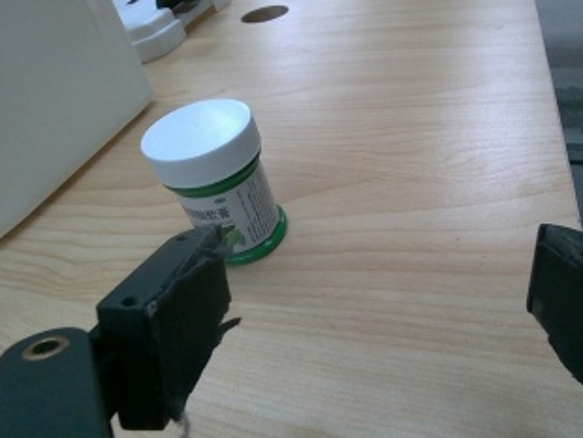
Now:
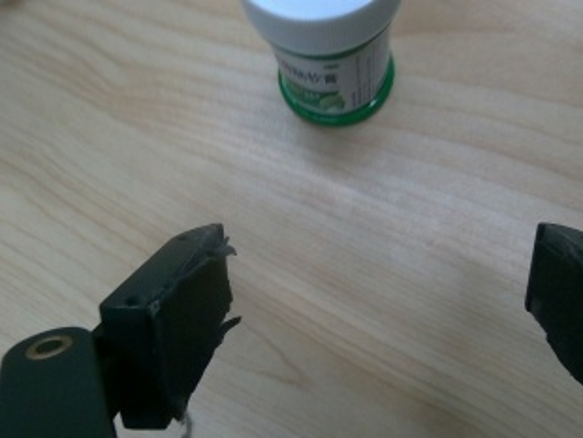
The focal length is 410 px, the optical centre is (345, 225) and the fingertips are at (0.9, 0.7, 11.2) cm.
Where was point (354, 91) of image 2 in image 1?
[248, 225]
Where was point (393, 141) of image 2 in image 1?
[292, 263]
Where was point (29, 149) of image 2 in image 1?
out of view
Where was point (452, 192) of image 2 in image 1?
[345, 286]
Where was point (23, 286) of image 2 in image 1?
out of view
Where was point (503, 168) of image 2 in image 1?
[382, 259]
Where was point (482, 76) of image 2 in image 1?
[353, 208]
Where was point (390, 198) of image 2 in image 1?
[293, 302]
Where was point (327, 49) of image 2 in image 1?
[211, 179]
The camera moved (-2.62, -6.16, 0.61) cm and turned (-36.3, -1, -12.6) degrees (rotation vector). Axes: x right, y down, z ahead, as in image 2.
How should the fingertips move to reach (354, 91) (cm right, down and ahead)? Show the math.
Same point in image 1: (248, 225)
Lens distortion: small
Without the rotation = (248, 225) rotated by (36.3, 1, 12.6) degrees = (269, -103)
Parallax in y = -103 - 91 = -194 px
Pixels from centre = -103 - 225 = -328 px
Depth = (focal length * move down - pixels from centre * move ahead) / parallax = (410 * (-6.16) - (-328) * 0.61) / (-194) = (-2525.6 - (-200.08)) / (-194) = -2325.52 / (-194) = 12.0 cm
Right of the camera = (x - centre x) * depth / focal length = (354 - 345) * 12.0 / 410 = 0.3 cm
Down from the camera = (y - centre y) * depth / focal length = (91 - 225) * 12.0 / 410 = -3.9 cm
Offset = (right, down, depth) - fingertips = (0.3, -3.9, 12.0) - (0.9, 0.7, 11.2) = (-0.6, -4.6, 0.8) cm
Between the fingers? no
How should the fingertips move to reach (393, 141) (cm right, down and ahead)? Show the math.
Same point in image 1: (292, 263)
Lens distortion: small
Without the rotation = (292, 263) rotated by (36.3, 1, 12.6) degrees = (316, -34)
Parallax in y = -34 - 141 = -175 px
Pixels from centre = -34 - 225 = -259 px
Depth = (focal length * move down - pixels from centre * move ahead) / parallax = (410 * (-6.16) - (-259) * 0.61) / (-175) = (-2525.6 - (-157.99)) / (-175) = -2367.61 / (-175) = 13.5 cm
Right of the camera = (x - centre x) * depth / focal length = (393 - 345) * 13.5 / 410 = 1.6 cm
Down from the camera = (y - centre y) * depth / focal length = (141 - 225) * 13.5 / 410 = -2.8 cm
Offset = (right, down, depth) - fingertips = (1.6, -2.8, 13.5) - (0.9, 0.7, 11.2) = (0.7, -3.5, 2.3) cm
Between the fingers? no
